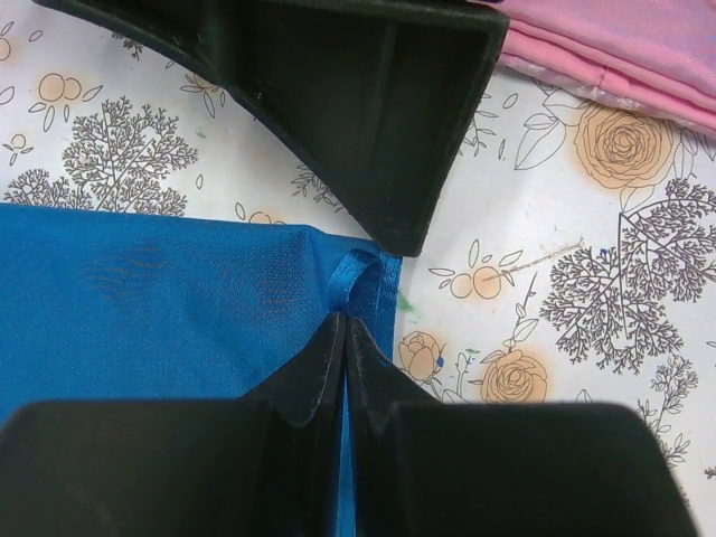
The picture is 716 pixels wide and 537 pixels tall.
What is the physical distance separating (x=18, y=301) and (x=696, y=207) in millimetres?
267

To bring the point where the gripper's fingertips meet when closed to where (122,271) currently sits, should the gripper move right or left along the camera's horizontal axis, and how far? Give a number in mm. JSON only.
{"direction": "left", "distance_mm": 83}

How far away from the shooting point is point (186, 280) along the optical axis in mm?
162

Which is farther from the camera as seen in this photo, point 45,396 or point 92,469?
point 45,396

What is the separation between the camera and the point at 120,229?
162 mm

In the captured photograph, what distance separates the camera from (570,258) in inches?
6.78

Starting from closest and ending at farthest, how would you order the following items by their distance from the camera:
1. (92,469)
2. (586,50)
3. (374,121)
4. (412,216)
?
(92,469) < (374,121) < (412,216) < (586,50)

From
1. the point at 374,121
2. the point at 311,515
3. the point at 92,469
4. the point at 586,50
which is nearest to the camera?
the point at 92,469

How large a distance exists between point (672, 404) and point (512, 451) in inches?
7.51

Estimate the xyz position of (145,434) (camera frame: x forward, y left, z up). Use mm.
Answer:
(31, 15, -12)

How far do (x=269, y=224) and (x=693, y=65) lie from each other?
0.527ft

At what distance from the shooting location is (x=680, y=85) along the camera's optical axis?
15.5 cm

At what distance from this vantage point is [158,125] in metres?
0.168

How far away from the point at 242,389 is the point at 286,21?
124mm

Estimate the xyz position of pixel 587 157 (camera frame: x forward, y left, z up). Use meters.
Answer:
(0.171, -0.094, 0.045)

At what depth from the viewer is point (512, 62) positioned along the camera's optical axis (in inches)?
6.37

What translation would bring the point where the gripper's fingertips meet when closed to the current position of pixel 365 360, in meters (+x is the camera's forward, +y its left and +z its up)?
(-0.049, -0.005, -0.002)

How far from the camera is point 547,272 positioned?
17.2 cm

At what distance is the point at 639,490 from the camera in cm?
2.9

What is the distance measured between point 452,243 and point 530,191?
0.037 m

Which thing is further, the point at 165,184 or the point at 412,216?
the point at 165,184

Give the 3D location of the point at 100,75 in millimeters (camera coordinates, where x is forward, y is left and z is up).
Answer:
(168, 96, 76)

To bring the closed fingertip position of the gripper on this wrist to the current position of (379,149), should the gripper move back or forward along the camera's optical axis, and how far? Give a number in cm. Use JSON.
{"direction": "back", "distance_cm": 2.9}

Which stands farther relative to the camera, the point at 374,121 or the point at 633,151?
the point at 633,151

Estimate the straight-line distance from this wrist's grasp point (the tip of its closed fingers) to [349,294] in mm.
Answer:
11

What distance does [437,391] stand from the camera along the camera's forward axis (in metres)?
0.173

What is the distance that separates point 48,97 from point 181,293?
9.3 cm
